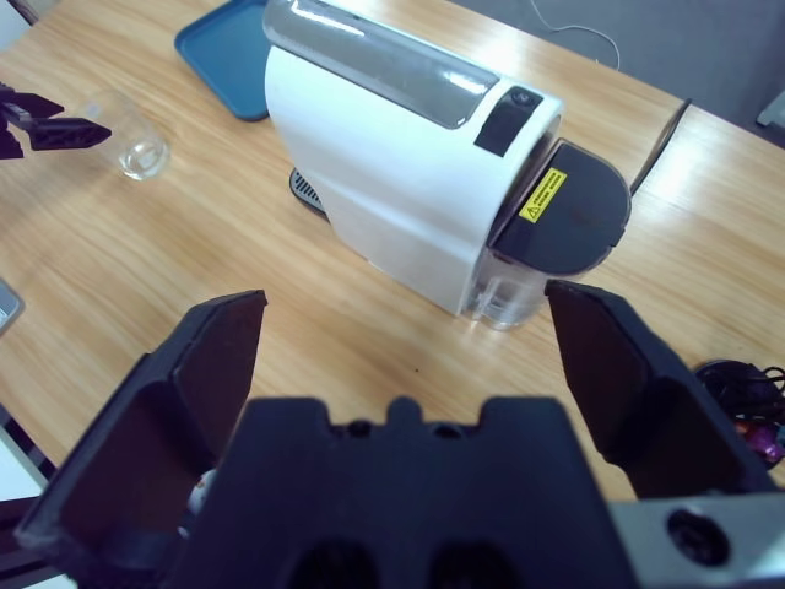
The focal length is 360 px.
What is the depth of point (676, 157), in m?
0.449
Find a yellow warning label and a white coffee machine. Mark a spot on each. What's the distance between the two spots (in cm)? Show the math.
Yellow warning label: at (555, 177), depth ~ 25.6 cm
White coffee machine: at (423, 150), depth ~ 22.3 cm
Offset across the image ~ 9.4 cm
Depth offset = 25.6 - 22.3 = 3.3 cm
Total distance = sqrt(offset across the image**2 + depth offset**2) = sqrt(9.4**2 + 3.3**2) = 10.0 cm
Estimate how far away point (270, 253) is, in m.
0.440
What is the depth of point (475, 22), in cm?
54.1
